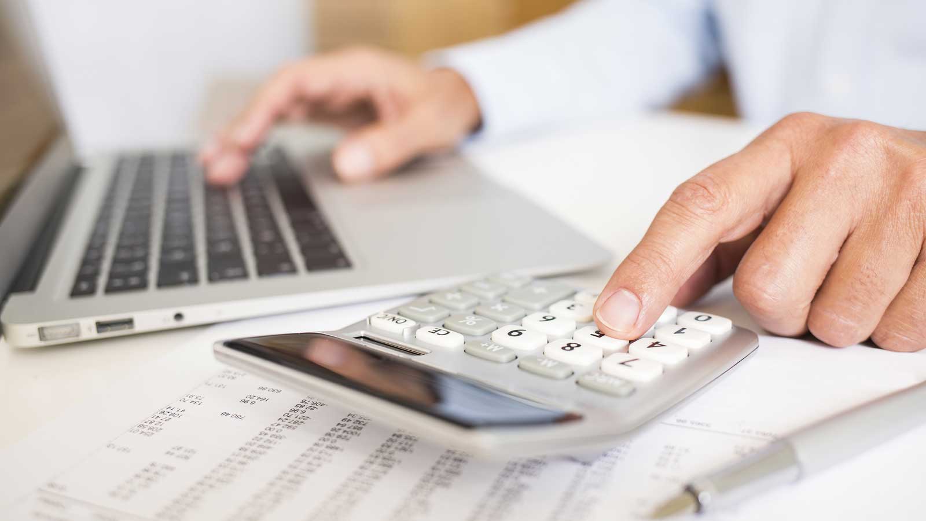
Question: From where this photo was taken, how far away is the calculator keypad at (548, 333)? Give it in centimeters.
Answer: 32.9

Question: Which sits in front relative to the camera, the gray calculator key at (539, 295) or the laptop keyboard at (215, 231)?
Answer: gray calculator key

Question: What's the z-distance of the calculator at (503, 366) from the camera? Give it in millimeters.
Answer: 310

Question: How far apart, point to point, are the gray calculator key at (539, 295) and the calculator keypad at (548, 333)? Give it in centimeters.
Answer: 3.1

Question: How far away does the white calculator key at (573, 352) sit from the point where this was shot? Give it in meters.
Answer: 0.313

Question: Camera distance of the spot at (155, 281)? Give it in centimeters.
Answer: 38.8

